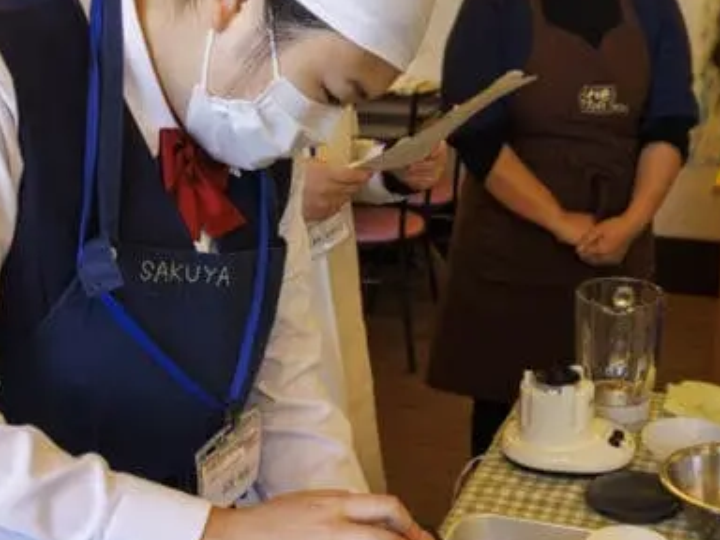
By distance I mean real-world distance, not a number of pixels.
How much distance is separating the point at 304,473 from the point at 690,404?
71cm

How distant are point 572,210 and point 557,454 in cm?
87

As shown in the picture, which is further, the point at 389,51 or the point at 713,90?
the point at 713,90

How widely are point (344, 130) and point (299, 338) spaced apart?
0.78 m

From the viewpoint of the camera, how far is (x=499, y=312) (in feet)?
8.02

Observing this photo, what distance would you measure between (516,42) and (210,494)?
141 cm

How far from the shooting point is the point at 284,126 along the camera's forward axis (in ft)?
3.38

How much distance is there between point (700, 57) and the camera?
13.5 ft

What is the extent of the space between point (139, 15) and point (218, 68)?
95mm

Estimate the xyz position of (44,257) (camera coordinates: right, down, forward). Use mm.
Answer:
(-239, -8, 991)

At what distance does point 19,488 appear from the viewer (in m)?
0.87

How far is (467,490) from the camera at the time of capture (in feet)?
5.11

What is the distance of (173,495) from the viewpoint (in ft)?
2.96

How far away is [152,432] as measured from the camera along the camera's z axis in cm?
107

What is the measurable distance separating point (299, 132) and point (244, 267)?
13 centimetres

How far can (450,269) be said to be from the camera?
2508mm

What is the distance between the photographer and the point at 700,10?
4.09 m

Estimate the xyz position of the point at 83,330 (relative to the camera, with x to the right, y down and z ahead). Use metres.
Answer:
(-0.22, 0.05, 1.02)

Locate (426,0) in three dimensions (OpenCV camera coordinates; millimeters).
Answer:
(50, -199, 986)

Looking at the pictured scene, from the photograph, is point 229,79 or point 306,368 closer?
point 229,79

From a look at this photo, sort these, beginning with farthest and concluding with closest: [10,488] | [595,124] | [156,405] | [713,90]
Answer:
[713,90]
[595,124]
[156,405]
[10,488]

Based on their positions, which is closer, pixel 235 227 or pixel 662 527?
pixel 235 227

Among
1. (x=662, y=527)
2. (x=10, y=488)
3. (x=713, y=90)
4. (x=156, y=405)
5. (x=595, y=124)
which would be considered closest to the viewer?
(x=10, y=488)
